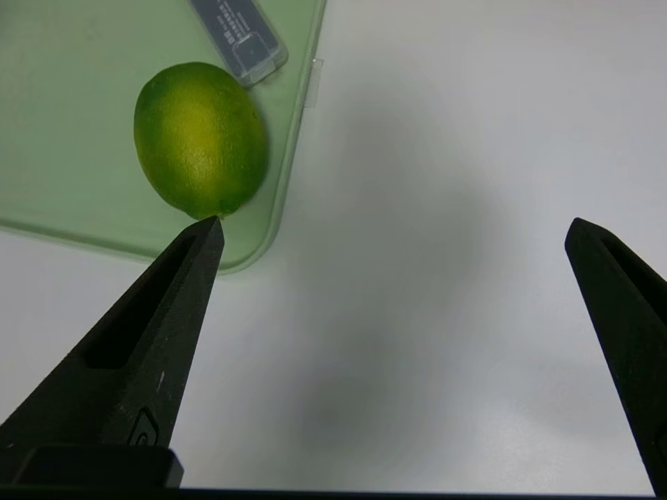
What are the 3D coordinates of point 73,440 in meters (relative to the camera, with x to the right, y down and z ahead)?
(-0.035, 0.026, 0.062)

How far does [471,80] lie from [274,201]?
5.22 inches

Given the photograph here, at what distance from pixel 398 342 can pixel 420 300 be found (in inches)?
1.01

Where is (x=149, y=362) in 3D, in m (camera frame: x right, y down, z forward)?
(-0.031, 0.019, 0.077)

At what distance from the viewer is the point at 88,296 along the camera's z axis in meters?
0.30

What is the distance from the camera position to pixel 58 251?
306 mm

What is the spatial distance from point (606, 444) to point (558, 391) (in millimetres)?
33

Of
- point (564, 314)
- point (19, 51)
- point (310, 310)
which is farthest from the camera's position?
point (19, 51)

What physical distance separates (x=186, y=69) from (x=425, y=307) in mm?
175

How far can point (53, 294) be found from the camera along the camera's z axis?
30.4 centimetres

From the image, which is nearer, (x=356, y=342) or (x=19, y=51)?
(x=356, y=342)

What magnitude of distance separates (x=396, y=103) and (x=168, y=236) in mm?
161

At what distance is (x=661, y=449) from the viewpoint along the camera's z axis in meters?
0.07

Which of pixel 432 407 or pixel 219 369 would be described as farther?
pixel 219 369

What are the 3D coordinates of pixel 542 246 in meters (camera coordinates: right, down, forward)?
(0.110, -0.002, 0.232)

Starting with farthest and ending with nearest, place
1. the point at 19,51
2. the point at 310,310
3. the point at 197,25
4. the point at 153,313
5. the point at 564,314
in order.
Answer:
the point at 19,51 > the point at 197,25 > the point at 310,310 > the point at 564,314 > the point at 153,313

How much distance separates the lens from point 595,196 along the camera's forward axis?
228 millimetres

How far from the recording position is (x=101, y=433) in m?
0.06

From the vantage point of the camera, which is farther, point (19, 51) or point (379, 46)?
point (19, 51)

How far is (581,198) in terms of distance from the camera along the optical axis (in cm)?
22.9

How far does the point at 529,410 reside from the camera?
224mm

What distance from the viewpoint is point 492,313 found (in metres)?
0.23

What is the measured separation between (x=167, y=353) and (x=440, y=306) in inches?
7.11
